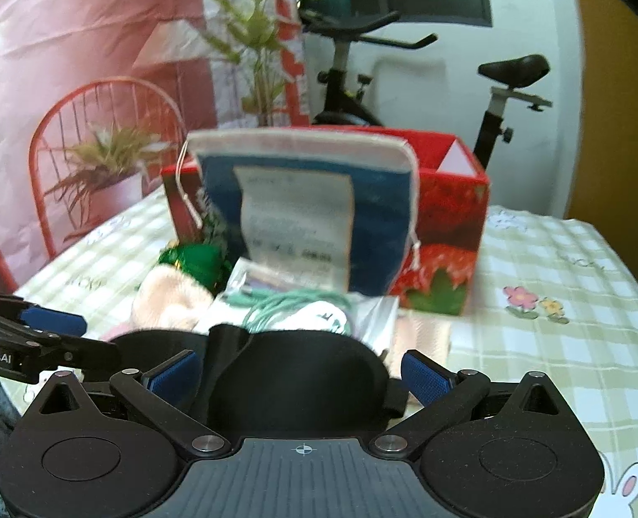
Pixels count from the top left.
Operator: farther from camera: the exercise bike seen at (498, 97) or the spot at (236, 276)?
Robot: The exercise bike seen at (498, 97).
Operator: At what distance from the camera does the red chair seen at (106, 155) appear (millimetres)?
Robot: 546 millimetres.
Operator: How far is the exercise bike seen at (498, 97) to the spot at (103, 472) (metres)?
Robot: 1.058 metres.
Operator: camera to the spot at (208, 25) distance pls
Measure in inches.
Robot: 24.4 inches.
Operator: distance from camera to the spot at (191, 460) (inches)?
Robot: 1.9 inches.
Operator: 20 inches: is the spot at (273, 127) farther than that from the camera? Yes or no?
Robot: Yes.
